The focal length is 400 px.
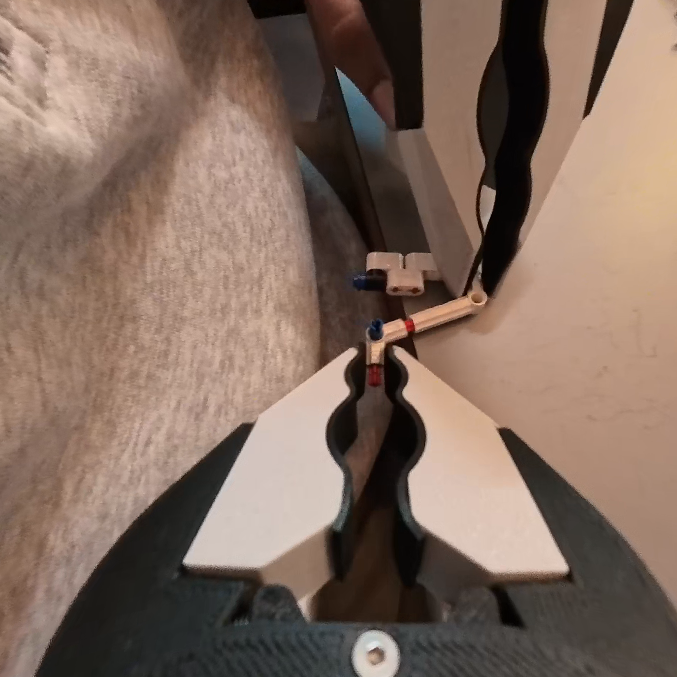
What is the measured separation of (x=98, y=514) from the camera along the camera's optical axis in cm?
10.9

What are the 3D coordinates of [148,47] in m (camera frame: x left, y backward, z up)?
(0.053, -0.130, 0.082)

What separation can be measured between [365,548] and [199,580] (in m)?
0.08

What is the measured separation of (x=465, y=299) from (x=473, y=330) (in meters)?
0.01

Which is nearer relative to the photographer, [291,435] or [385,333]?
[291,435]

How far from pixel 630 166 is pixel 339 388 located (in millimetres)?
188

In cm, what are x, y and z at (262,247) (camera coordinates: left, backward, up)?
(2.6, -14.9, 3.1)

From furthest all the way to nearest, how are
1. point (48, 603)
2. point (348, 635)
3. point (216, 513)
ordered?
point (48, 603), point (216, 513), point (348, 635)

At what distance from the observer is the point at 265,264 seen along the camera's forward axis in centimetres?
14.7

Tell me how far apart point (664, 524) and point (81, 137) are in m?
0.20

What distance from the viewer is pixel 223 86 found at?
173 millimetres

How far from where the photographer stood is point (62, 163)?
3.70 inches

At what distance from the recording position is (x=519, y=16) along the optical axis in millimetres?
126

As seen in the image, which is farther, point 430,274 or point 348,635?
point 430,274

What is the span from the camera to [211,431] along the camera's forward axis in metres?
0.12

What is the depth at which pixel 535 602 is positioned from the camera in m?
0.05

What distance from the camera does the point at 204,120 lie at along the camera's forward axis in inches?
6.49

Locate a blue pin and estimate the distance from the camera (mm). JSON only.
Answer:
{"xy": [361, 283], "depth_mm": 164}
